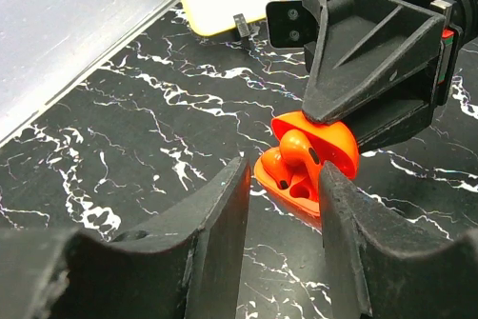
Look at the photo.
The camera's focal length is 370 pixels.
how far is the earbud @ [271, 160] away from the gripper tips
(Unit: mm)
About 17mm
